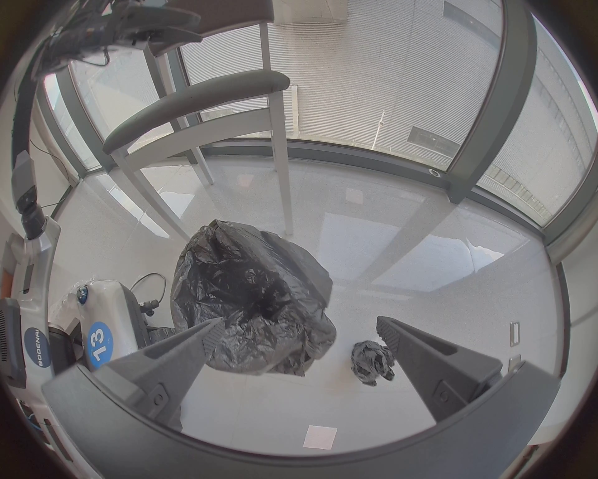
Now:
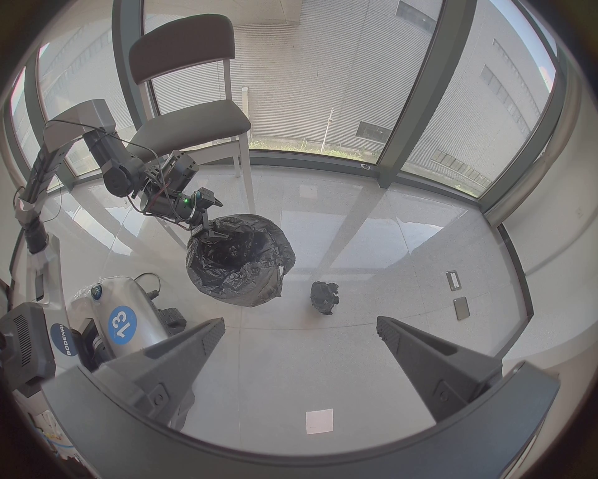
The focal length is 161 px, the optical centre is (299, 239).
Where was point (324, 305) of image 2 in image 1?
[368, 376]
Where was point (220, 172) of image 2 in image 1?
[257, 164]
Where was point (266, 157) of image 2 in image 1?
[312, 150]
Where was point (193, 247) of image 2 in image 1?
[182, 271]
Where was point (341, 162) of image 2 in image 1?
[404, 164]
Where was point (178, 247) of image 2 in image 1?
hidden
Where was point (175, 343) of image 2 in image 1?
on the gripper
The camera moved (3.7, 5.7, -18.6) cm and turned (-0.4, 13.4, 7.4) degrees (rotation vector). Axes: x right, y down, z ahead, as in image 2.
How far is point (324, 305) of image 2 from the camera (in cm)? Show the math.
Same point in image 1: (368, 376)
Lens distortion: too large to triangulate
Depth ≈ 47.4 cm
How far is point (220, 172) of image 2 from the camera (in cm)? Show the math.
Same point in image 1: (257, 164)
Lens distortion: too large to triangulate
Depth ≈ 87.0 cm
